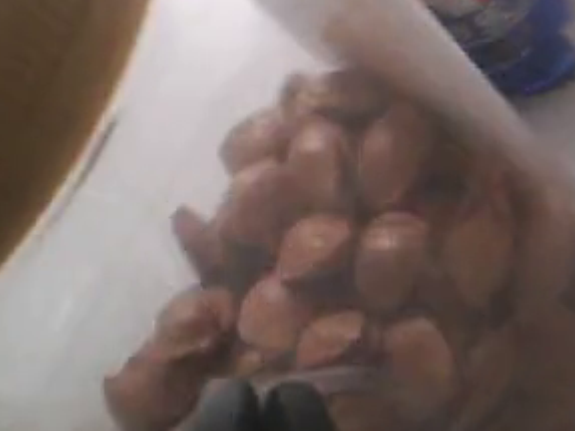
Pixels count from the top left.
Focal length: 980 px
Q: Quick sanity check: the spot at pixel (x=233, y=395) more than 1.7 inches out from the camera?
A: yes
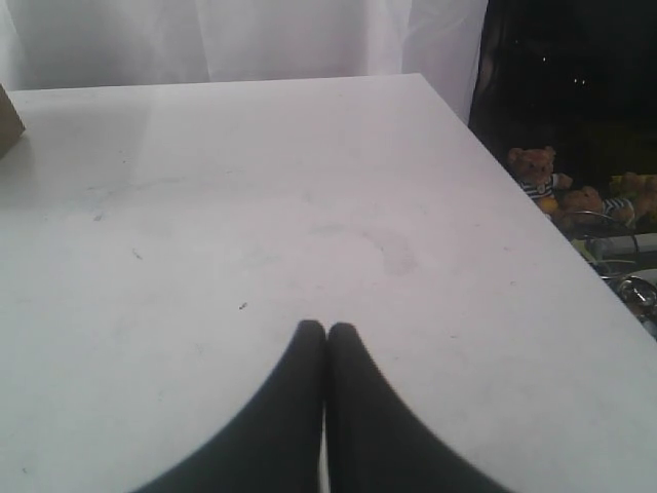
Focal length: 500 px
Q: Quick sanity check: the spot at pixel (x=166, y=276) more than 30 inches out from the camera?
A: no
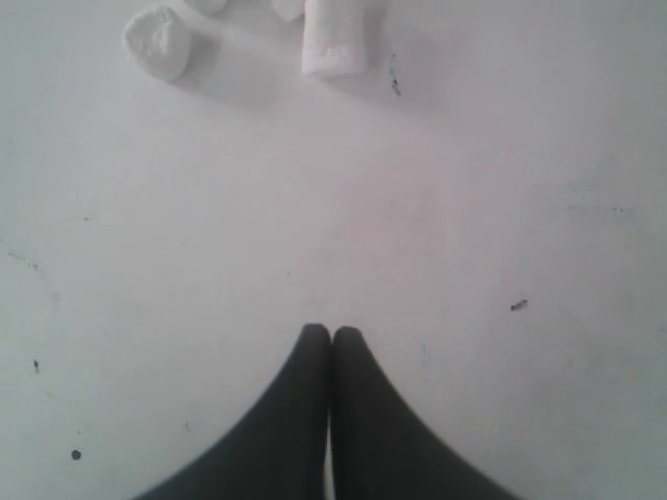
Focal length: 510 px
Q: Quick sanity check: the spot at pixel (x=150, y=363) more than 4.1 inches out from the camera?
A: yes
